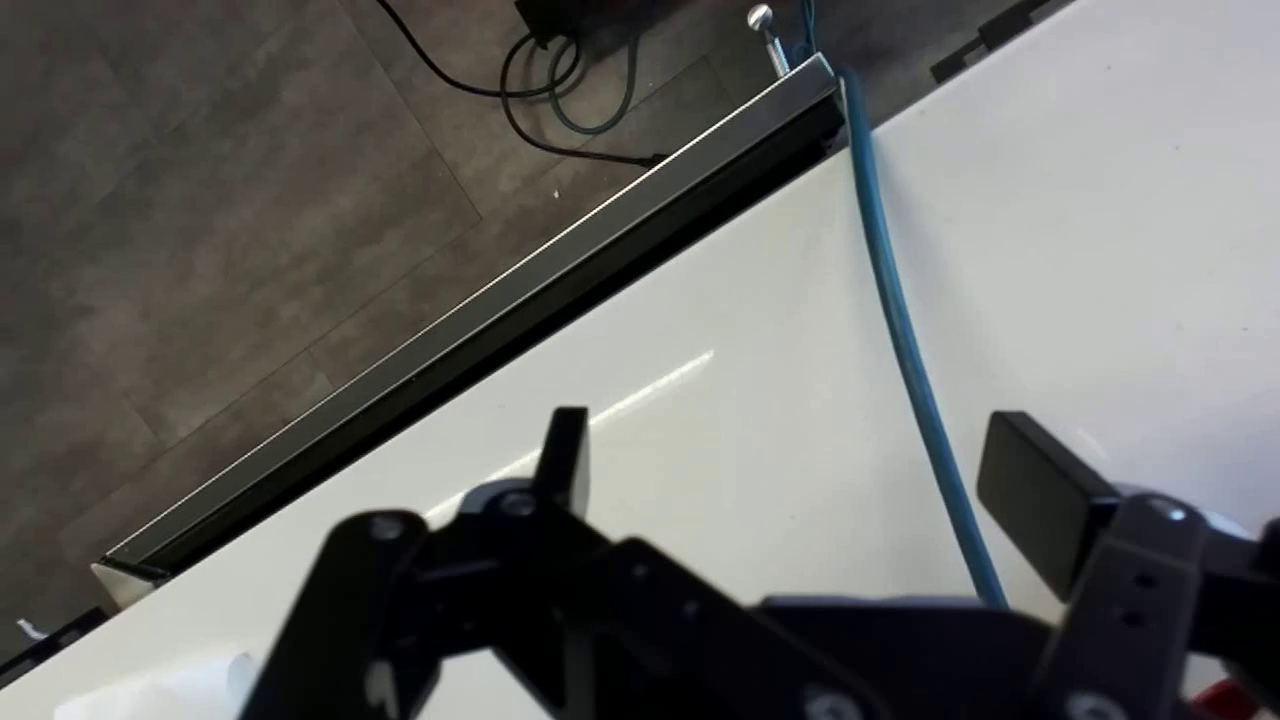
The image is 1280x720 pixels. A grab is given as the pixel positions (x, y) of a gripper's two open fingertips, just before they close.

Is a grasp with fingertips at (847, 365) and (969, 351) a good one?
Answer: Yes

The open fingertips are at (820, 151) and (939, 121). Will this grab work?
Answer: No

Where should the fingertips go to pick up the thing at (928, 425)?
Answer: [[863, 354], [944, 334]]

